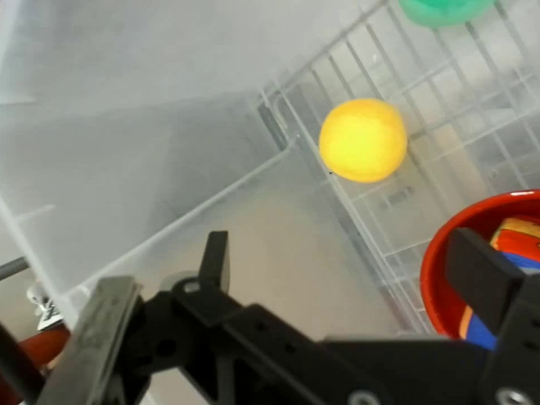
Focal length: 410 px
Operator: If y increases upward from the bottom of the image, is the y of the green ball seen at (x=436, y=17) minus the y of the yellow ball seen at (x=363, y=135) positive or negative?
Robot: positive
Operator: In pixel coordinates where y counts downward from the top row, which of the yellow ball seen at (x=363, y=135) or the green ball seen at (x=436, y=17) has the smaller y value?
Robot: the green ball
